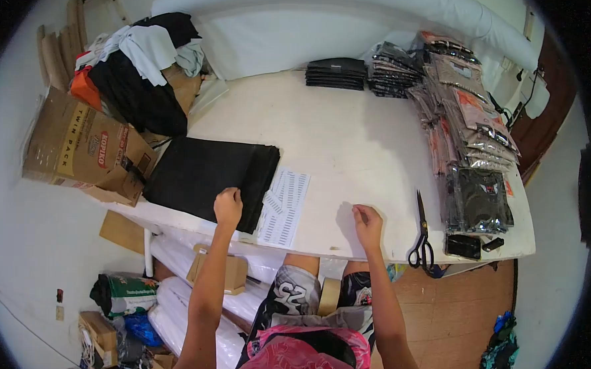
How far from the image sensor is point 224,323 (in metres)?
1.000

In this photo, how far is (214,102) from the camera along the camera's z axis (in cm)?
89.9

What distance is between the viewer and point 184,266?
1154mm

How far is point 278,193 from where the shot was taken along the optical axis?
61.9 cm

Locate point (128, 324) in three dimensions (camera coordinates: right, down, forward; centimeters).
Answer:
(-111.4, 92.9, 76.6)

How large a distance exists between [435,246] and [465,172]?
0.230 metres

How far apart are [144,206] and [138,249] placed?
3.256 feet

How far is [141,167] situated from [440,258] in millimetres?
1101

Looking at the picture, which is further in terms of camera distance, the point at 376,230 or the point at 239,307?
the point at 239,307

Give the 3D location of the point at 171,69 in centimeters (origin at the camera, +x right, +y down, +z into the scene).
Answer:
(-48.9, -47.8, 61.7)

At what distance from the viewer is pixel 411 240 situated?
0.498m

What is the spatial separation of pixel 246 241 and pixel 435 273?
1.280m

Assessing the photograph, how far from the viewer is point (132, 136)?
586mm

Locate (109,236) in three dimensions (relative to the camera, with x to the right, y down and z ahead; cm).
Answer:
(-129.6, 34.2, 94.3)

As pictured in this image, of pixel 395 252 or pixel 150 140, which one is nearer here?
pixel 395 252

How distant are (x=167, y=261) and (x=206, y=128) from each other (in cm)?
104.7

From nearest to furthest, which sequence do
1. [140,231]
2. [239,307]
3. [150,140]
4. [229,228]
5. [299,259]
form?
1. [229,228]
2. [299,259]
3. [150,140]
4. [239,307]
5. [140,231]

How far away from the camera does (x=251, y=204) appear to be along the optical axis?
1.890 ft

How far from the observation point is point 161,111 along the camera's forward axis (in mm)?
676

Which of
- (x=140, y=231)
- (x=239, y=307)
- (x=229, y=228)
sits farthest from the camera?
(x=140, y=231)

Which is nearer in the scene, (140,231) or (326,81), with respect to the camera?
(326,81)

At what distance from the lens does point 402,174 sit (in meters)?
0.617

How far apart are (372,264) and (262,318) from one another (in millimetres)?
359
